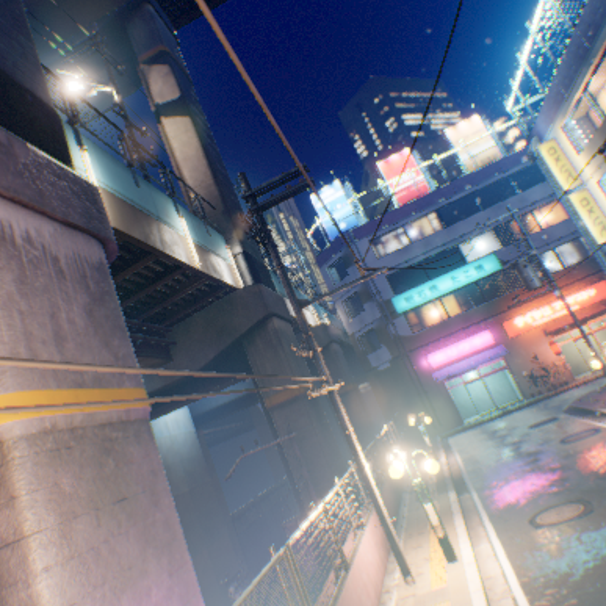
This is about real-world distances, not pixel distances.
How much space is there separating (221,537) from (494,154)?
32577 millimetres

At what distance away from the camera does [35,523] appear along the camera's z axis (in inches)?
210

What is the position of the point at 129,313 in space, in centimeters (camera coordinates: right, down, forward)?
(-621, 35, 1759)

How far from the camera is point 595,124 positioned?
2164 cm

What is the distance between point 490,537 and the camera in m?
12.0

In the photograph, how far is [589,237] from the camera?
22.7 metres

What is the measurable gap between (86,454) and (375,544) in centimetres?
790

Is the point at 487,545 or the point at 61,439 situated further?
the point at 487,545

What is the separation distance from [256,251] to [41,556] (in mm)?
17626

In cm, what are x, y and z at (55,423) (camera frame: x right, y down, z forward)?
(-301, 145, 604)

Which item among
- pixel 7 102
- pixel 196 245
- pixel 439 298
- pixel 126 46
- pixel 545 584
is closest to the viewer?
pixel 7 102

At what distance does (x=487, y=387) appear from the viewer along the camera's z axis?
1482 inches

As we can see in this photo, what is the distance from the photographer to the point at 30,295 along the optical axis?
6.47 meters

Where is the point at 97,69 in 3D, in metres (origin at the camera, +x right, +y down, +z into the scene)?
(-10.46, -11.89, 24.33)

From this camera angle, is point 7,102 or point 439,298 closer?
point 7,102

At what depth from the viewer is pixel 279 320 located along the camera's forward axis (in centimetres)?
2033

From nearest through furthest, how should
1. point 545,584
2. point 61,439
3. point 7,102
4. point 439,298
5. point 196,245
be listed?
1. point 61,439
2. point 7,102
3. point 545,584
4. point 196,245
5. point 439,298

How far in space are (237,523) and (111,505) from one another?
1268 inches

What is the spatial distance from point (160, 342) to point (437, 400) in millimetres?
22618

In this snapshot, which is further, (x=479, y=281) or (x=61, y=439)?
(x=479, y=281)

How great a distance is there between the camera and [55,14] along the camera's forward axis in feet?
70.4

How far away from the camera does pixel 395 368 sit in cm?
3631

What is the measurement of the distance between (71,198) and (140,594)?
20.0ft
